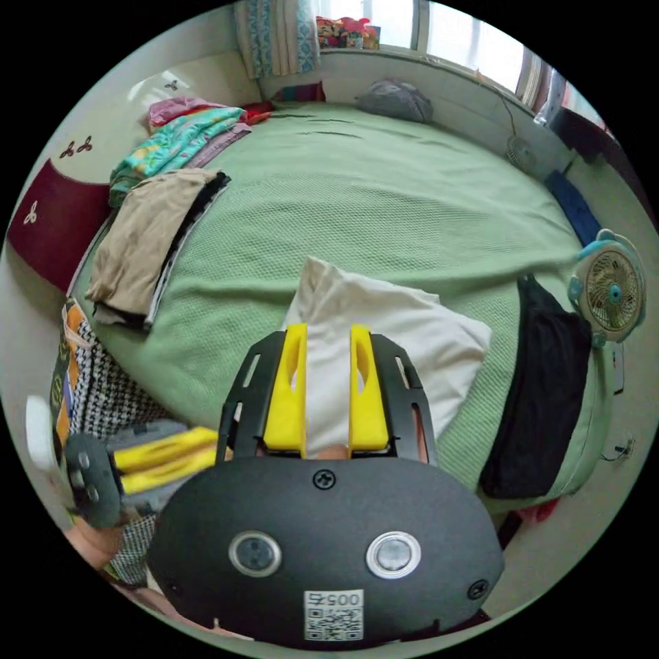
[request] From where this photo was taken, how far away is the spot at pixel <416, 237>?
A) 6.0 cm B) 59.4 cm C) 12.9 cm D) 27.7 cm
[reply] D) 27.7 cm
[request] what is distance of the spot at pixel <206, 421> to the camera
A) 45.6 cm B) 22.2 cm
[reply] B) 22.2 cm
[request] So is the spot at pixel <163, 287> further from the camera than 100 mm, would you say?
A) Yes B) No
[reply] A) Yes
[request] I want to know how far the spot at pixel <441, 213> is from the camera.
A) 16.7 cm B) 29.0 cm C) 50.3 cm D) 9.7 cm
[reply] B) 29.0 cm
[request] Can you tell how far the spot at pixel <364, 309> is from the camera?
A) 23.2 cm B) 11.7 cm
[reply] A) 23.2 cm
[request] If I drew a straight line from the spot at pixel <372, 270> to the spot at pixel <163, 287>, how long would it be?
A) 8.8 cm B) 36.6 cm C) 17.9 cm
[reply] B) 36.6 cm
